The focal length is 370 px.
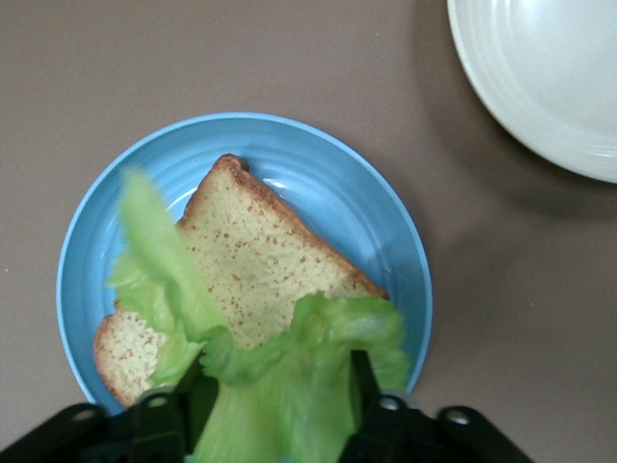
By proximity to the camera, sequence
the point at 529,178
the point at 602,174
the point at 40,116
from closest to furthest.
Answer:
1. the point at 602,174
2. the point at 529,178
3. the point at 40,116

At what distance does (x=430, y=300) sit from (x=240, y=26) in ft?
0.601

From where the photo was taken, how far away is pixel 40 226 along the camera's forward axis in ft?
0.751

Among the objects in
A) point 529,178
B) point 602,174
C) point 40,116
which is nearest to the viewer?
point 602,174

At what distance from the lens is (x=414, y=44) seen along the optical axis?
0.203m

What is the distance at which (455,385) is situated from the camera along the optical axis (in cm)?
21.6

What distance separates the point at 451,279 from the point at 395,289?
3.8cm

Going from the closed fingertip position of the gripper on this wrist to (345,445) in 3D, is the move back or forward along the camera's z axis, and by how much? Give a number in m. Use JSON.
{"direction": "back", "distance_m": 0.074}

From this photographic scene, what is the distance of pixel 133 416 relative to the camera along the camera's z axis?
0.110 meters

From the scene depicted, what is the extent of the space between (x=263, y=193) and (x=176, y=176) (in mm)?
52

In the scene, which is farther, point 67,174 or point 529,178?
point 67,174

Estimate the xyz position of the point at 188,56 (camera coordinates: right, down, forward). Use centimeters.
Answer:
(-7.1, -10.3, 21.5)

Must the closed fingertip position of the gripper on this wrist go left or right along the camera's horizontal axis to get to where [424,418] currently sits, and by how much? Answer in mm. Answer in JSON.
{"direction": "right", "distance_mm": 46}

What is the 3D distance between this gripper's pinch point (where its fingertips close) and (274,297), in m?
0.042

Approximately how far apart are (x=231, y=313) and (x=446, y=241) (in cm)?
12.5

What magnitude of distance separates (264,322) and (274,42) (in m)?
0.156

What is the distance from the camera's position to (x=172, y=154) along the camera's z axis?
199mm

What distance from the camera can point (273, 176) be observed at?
0.676ft

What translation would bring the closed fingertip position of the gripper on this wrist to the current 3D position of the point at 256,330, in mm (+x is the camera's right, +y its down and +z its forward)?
(-18, -9, 33)

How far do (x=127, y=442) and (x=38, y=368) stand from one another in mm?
183

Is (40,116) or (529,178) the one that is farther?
(40,116)

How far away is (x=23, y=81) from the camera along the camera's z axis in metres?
0.223

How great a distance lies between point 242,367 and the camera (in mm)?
145

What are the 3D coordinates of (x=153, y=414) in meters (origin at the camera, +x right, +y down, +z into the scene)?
(-0.046, 0.053, 0.108)

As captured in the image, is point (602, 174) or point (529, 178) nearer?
point (602, 174)

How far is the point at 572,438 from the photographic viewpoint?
0.213 meters

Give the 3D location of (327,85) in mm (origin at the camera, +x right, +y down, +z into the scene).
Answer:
(9, -83, 210)
